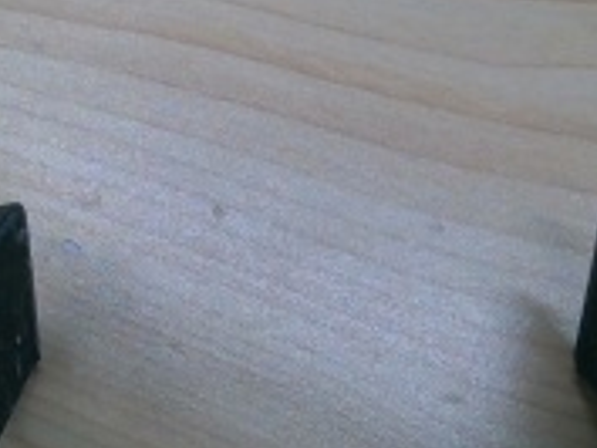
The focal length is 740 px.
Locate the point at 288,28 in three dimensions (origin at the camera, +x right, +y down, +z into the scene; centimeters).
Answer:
(-0.2, -3.4, 12.9)

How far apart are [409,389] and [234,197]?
0.039 meters

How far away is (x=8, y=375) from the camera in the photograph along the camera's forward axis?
80 millimetres

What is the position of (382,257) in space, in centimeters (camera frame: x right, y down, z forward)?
(1.2, 0.5, 11.0)

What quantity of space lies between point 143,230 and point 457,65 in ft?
0.199

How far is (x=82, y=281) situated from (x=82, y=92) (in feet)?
0.112

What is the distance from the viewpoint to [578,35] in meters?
0.132

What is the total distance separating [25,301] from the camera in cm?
8.7

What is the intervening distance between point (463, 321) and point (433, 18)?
0.057 m

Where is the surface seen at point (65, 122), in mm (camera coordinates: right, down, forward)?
(-38, -17, 118)

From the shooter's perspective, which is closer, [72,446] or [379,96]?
[72,446]

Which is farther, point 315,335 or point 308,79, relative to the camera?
point 308,79

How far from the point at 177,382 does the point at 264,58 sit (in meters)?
0.058

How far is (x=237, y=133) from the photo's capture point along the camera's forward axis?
0.390ft

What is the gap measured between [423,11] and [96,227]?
0.228 ft

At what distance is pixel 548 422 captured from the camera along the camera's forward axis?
10.1 centimetres

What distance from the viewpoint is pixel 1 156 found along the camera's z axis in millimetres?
114

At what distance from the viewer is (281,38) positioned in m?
0.128

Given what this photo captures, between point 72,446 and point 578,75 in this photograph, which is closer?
point 72,446

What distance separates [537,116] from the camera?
0.124m

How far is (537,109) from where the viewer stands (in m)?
0.125
